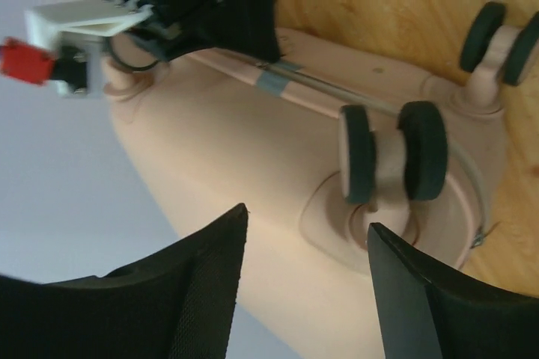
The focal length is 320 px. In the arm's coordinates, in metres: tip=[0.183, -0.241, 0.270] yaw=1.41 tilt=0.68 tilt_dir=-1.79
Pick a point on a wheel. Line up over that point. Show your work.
Wheel: pixel (392, 152)
Where the gripper would land: (365, 165)
Gap right in the image ≈ 0.007 m
Gap up in the image ≈ 0.000 m
Image right, in the arm's axes = (cos(yaw), sin(yaw)) = (cos(1.41), sin(1.41)) = (0.160, 0.987)
Image up, in the arm's axes = (-sin(yaw), cos(yaw)) = (-0.987, 0.160)
Move = gap right · image right + gap up · image up = 0.007 · (0.160, 0.987) + 0.000 · (-0.987, 0.160) = (0.001, 0.007) m
New position = tip + move = (0.183, -0.241) + (0.001, 0.007) = (0.184, -0.234) m
Length of the move = √(0.001² + 0.007²) = 0.007 m
Already lined up (within 0.02 m)? 0.007 < 0.02, so yes
